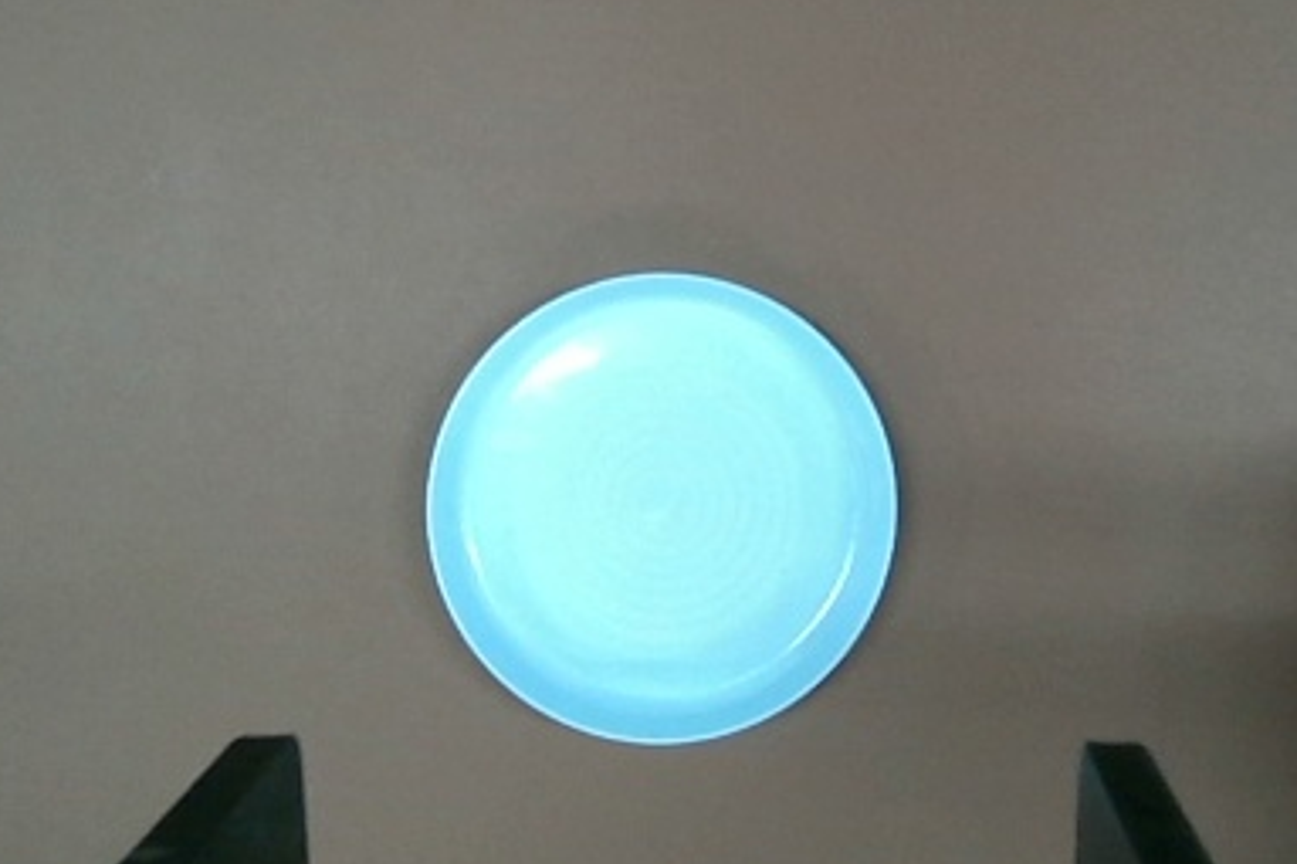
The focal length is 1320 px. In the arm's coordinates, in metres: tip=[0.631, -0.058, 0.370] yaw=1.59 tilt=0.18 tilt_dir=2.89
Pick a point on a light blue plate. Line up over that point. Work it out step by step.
Light blue plate: pixel (662, 465)
Spot straight below the gripper: (708, 549)
Error right in the picture ≈ -0.018 m
Error up in the picture ≈ 0.033 m
Picture right, in the arm's axes = (cos(yaw), sin(yaw)) = (cos(1.59), sin(1.59)) = (-0.019, 1.000)
Picture up, in the arm's axes = (-sin(yaw), cos(yaw)) = (-1.000, -0.019)
Move = error right · picture right + error up · picture up = -0.018 · (-0.019, 1.000) + 0.033 · (-1.000, -0.019) = (-0.033, -0.019) m
Target = tip + move = (0.631, -0.058) + (-0.033, -0.019) = (0.598, -0.077) m
Distance to move = √((-0.033)² + (-0.019)²) = 0.038 m
Lined up before the move (within 0.02 m)? 0.038 ≥ 0.02, so no
